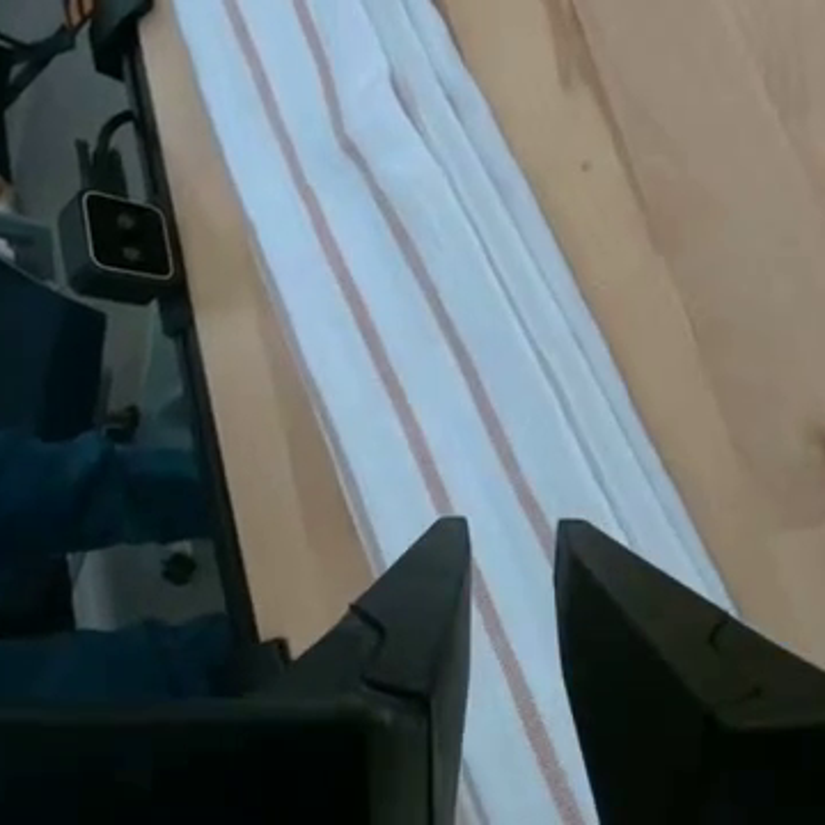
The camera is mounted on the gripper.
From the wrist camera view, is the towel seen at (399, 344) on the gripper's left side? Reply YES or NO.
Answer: YES
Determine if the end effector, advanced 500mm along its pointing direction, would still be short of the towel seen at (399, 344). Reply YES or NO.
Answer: NO
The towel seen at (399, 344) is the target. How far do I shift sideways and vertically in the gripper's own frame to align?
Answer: left 30mm; down 25mm
